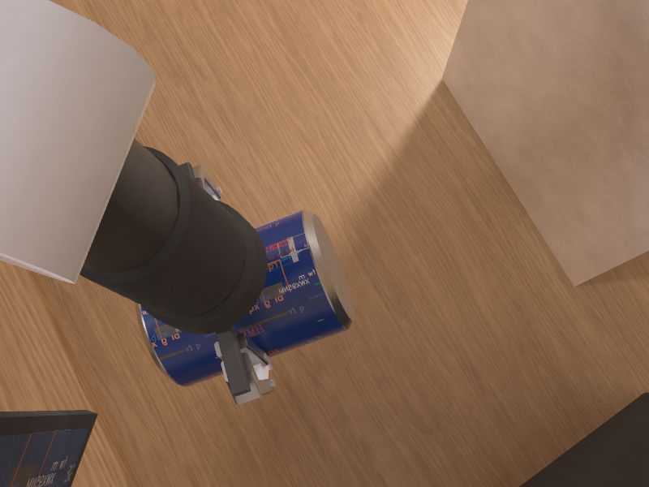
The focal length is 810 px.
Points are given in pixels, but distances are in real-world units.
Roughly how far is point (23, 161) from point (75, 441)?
0.311 m

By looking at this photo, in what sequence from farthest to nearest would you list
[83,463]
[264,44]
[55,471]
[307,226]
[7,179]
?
1. [264,44]
2. [83,463]
3. [55,471]
4. [307,226]
5. [7,179]

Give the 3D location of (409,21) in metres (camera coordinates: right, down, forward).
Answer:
(0.164, -0.429, 1.574)

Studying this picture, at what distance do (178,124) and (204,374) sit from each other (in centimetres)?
113.4

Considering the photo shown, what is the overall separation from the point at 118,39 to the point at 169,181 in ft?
0.264

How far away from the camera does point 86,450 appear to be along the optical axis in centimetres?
62.4

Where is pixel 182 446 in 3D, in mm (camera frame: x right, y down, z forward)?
(-249, 354, 1422)

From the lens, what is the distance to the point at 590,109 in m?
1.070

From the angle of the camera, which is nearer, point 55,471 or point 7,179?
point 7,179

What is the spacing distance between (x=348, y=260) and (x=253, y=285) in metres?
1.092

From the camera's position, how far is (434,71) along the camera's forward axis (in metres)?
1.554

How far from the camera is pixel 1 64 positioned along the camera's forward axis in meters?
0.233

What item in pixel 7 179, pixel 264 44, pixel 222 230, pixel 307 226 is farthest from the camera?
pixel 264 44

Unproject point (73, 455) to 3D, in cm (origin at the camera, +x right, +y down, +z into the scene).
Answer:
(-15.6, 13.2, 50.5)

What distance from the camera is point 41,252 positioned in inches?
9.41

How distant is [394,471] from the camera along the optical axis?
141.1cm

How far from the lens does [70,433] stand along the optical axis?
484mm

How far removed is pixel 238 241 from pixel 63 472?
0.716ft

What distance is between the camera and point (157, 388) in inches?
56.77

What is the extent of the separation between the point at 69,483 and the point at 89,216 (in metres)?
0.320

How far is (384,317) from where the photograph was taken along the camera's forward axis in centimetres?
146.3

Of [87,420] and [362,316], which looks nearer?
[87,420]

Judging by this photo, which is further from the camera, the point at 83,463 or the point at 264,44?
the point at 264,44
